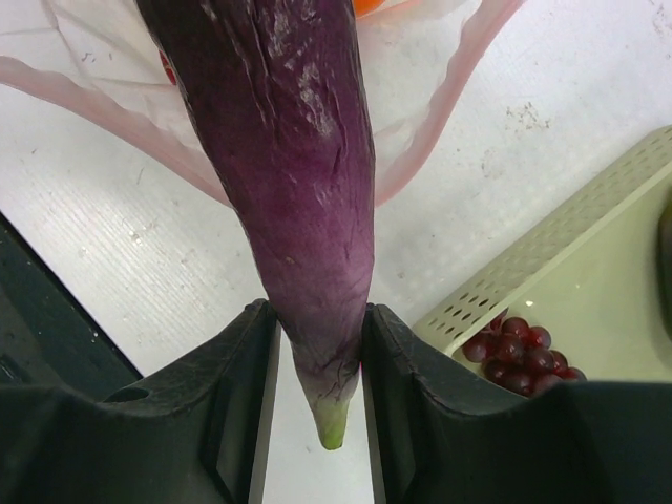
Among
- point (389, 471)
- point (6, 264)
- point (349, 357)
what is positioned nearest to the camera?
point (389, 471)

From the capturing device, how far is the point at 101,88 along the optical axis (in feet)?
1.00

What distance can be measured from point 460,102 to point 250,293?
0.21 meters

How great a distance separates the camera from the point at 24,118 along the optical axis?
297 mm

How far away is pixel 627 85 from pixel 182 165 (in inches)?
14.08

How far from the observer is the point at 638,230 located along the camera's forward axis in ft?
1.25

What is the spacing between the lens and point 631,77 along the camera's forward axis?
1.221ft

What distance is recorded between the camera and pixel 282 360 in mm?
338

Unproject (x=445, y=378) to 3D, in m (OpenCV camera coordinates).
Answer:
(0.019, 0.022, 0.081)

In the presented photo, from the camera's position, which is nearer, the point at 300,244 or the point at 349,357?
the point at 300,244

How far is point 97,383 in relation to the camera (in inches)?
12.40

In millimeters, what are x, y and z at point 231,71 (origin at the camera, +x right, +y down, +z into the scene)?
(-20, -34, 84)

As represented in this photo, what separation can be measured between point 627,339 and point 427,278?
18.7cm

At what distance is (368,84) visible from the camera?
33.5 cm

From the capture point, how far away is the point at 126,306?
31.7cm

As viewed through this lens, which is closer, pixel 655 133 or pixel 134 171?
pixel 134 171

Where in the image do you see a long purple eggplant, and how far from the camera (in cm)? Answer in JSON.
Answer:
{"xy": [285, 137], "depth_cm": 9.2}

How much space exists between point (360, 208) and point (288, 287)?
2.7cm
